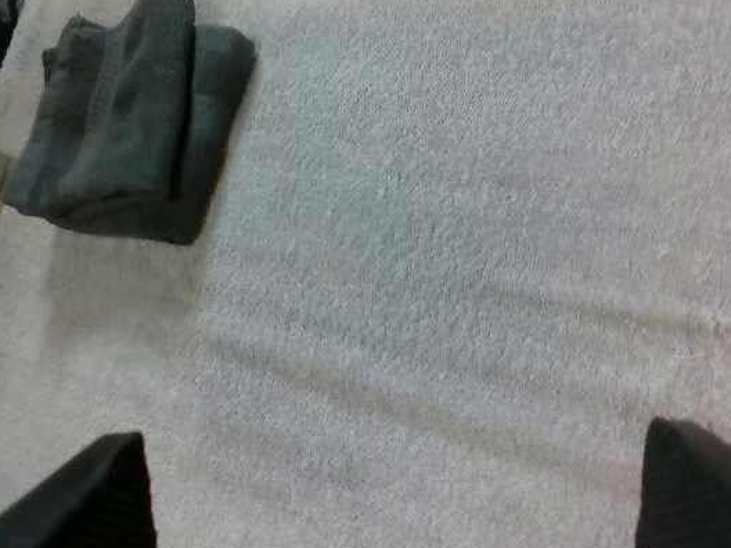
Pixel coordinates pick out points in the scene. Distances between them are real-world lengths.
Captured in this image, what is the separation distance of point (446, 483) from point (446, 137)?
0.574ft

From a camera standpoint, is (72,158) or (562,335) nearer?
(562,335)

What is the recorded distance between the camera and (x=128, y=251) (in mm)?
554

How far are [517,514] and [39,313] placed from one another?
1.230 ft

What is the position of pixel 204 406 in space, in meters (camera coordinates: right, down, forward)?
(-0.093, 0.076, 0.481)

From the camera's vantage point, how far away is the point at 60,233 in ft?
1.973

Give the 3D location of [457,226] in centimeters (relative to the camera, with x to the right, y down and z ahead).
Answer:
(4.6, -2.4, 42.2)

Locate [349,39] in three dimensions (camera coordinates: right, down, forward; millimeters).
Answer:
(-9, -136, 495)

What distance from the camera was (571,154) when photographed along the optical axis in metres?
0.398

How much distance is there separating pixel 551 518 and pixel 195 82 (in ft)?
1.090

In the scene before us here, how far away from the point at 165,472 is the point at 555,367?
0.780 ft

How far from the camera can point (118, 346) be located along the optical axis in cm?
53.4

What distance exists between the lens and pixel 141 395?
1.676 feet

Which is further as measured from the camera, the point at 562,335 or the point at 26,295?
the point at 26,295

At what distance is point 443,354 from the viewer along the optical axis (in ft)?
1.336

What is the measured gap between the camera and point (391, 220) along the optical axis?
44.5 centimetres

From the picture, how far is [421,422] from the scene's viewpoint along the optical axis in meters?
0.404

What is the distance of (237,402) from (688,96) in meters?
0.276

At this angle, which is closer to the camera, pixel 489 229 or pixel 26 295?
pixel 489 229

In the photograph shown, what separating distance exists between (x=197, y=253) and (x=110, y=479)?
42.8 cm

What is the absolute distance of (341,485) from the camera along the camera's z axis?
419mm
